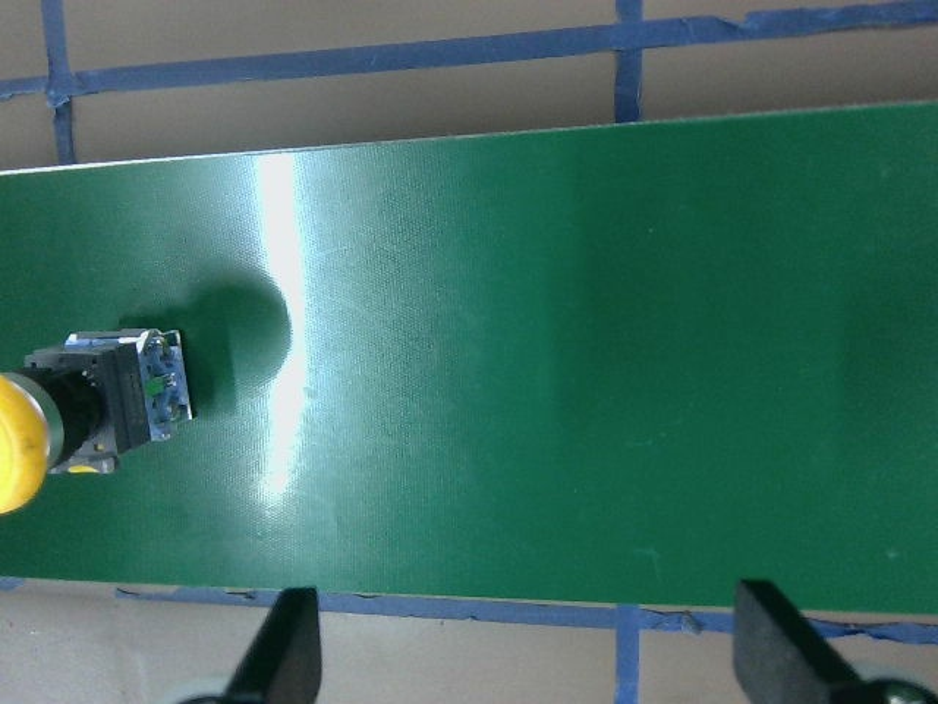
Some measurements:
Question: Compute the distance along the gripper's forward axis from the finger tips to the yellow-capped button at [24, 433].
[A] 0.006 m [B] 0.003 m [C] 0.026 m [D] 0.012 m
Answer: C

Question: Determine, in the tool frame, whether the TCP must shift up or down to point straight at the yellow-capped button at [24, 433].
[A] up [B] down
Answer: A

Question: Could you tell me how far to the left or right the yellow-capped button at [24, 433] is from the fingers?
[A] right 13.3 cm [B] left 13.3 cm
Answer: B

